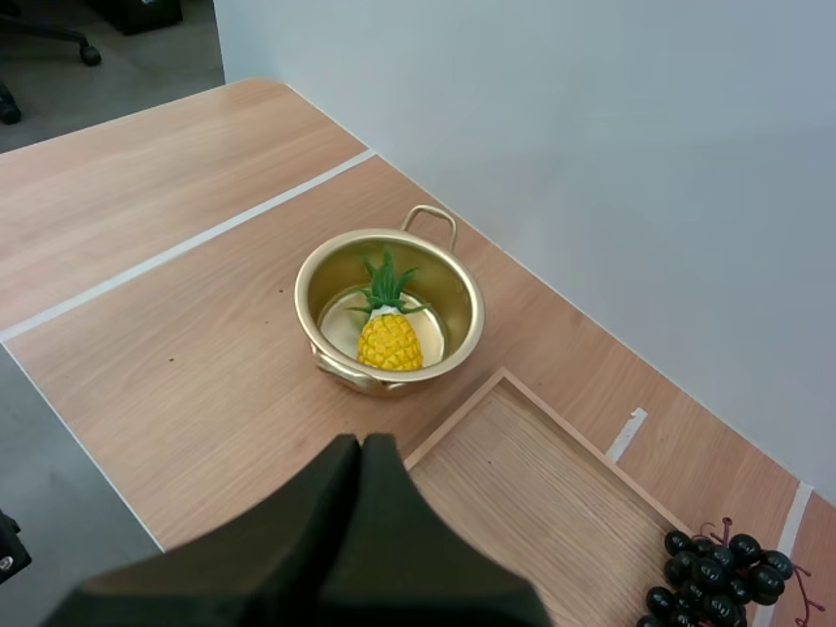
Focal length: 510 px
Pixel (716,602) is 70 millimetres above the table.
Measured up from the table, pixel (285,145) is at 0 millimetres.
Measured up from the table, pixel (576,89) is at 207 millimetres.
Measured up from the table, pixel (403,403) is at 0 millimetres.
